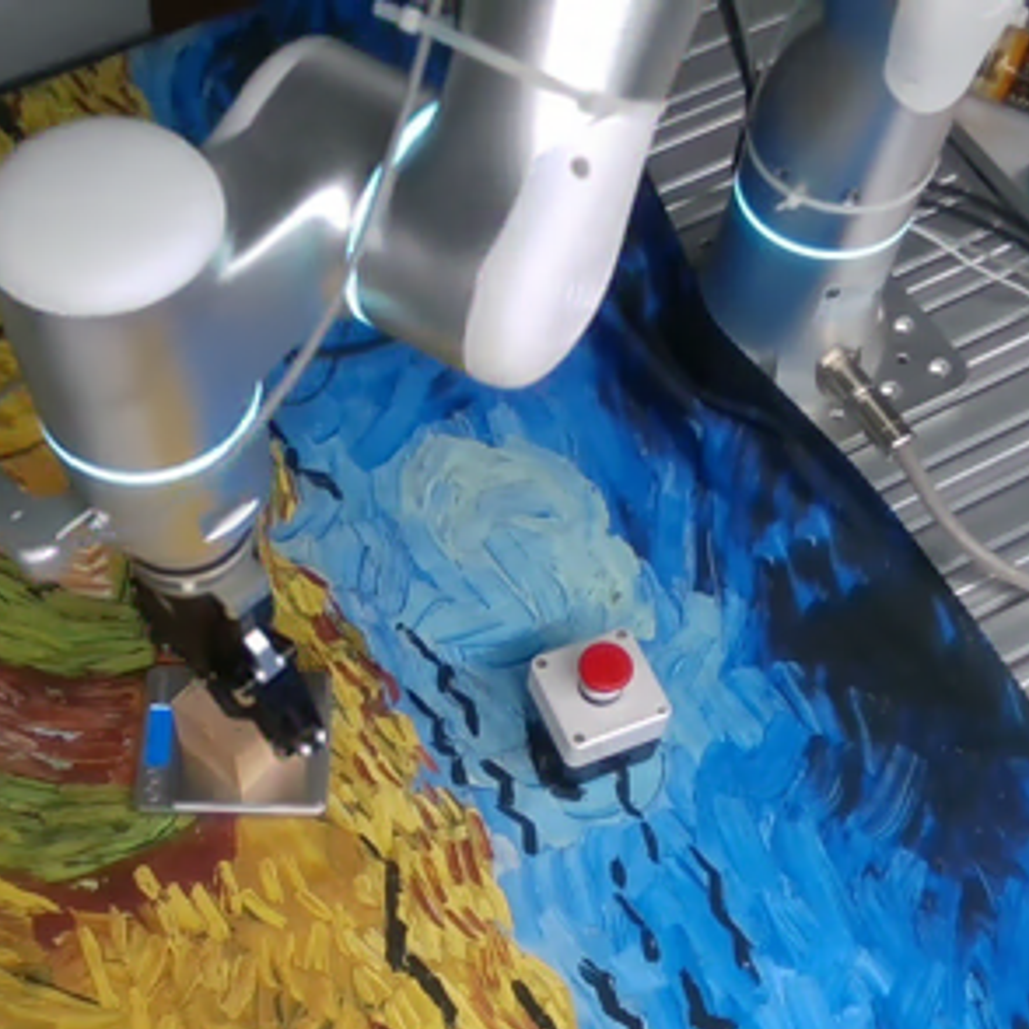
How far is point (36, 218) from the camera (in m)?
0.570
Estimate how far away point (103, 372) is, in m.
0.632
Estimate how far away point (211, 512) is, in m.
0.733
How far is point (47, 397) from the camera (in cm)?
66.2
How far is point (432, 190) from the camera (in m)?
0.638
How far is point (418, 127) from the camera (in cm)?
65.0
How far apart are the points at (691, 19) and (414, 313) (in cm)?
15.5
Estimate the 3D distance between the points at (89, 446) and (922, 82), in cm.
56.0
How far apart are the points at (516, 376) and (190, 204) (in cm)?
15.6
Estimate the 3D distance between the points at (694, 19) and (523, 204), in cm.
9.9
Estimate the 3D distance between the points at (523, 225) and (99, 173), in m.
0.163
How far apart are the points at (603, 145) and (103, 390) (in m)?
0.218
